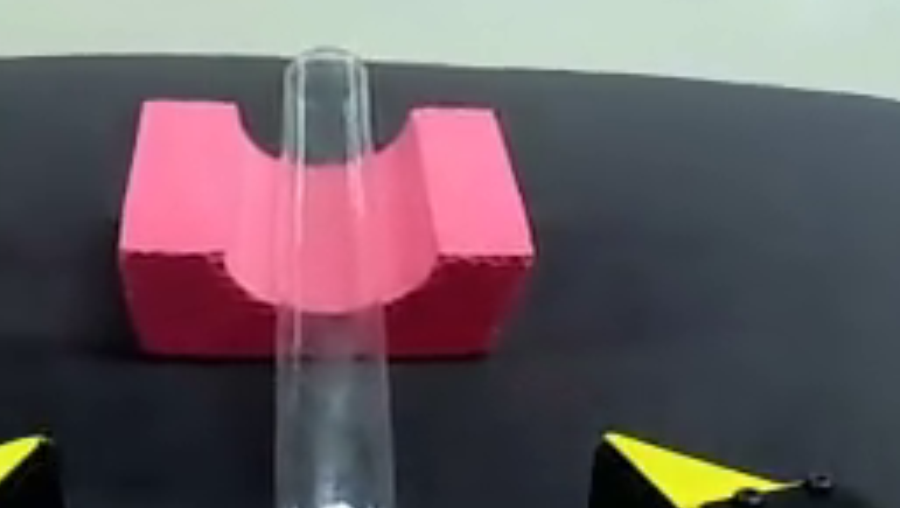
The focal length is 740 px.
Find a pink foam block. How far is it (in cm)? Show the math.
Location: (442, 250)
Endpoints: (120, 229), (527, 229)
Size in the image = 527 - 120 = 407 px
Real size ≈ 7.8 cm
Distance = focal length · real size / size in the image = 740 · 7.8 / 407 = 14.2 cm
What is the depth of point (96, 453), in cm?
13.9
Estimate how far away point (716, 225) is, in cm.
20.3
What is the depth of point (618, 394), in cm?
16.0
